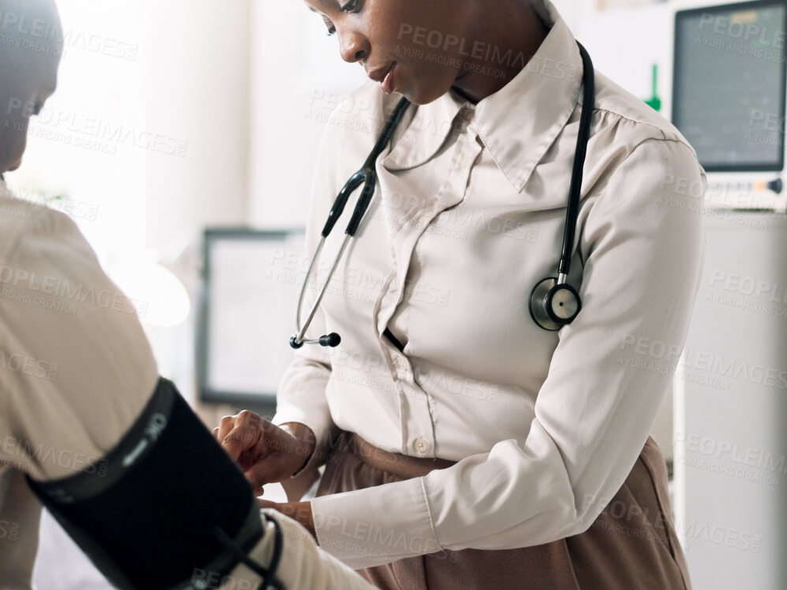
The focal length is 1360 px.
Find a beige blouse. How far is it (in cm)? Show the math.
Position in the image: (478, 319)
Edge pixels: (413, 553), (575, 44)
Span in the image = √((575 - 413)² + (553 - 44)²) = 534 px
Actual span ≈ 48.2 cm
Distance from the camera = focal length × actual span / span in the image = 1360 × 48.2 / 534 = 122.8 cm
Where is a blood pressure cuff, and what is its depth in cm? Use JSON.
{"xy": [161, 507], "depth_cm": 78.3}
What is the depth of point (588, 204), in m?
1.215
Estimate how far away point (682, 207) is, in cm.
120.2
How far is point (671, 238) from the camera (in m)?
1.193
